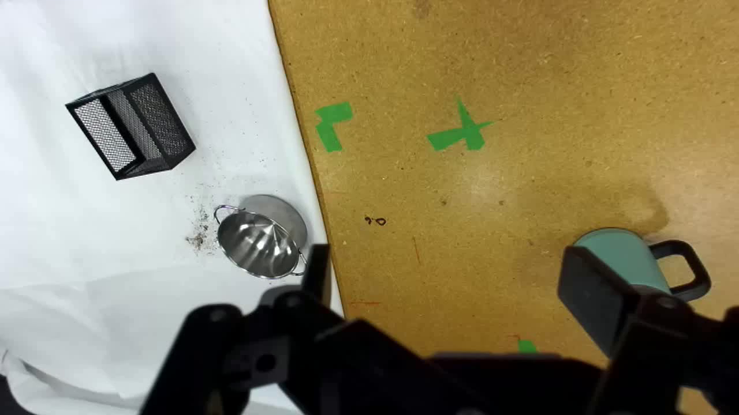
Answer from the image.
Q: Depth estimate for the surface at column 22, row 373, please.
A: Around 109.1 cm
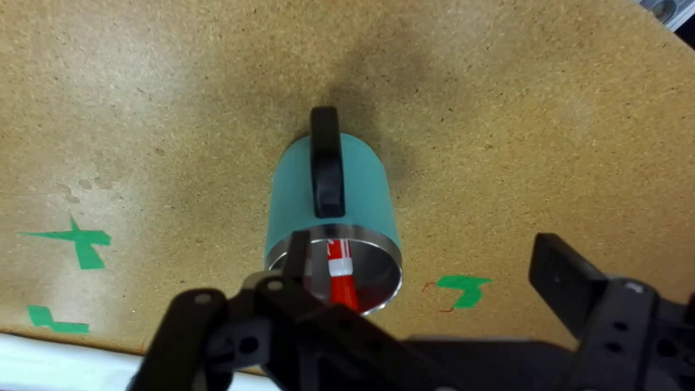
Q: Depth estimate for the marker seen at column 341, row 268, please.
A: Around 27.6 cm
